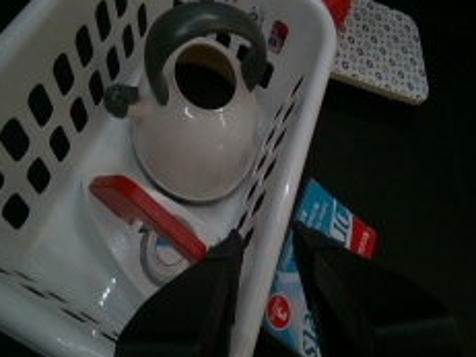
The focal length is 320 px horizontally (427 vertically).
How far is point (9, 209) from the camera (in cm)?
24.9
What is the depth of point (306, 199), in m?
0.30
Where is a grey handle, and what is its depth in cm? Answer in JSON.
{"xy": [180, 25], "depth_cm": 21.8}
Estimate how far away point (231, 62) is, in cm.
28.0
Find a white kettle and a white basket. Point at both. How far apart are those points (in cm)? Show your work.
White kettle: at (192, 114), depth ~ 25.3 cm
White basket: at (60, 281), depth ~ 24.2 cm
Offset across the image ~ 13.7 cm
Depth offset = 25.3 - 24.2 = 1.1 cm
Distance = sqrt(offset across the image**2 + depth offset**2) = sqrt(13.7**2 + 1.1**2) = 13.7 cm
